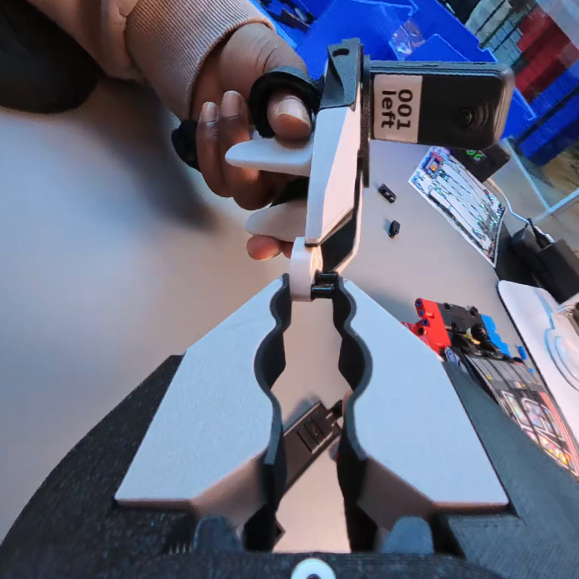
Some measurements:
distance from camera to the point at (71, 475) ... 6.8 centimetres
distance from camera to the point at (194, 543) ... 6.0 centimetres
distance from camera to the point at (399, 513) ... 6.4 centimetres
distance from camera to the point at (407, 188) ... 47.1 centimetres
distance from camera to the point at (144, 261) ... 22.7 centimetres
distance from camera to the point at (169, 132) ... 30.0 centimetres
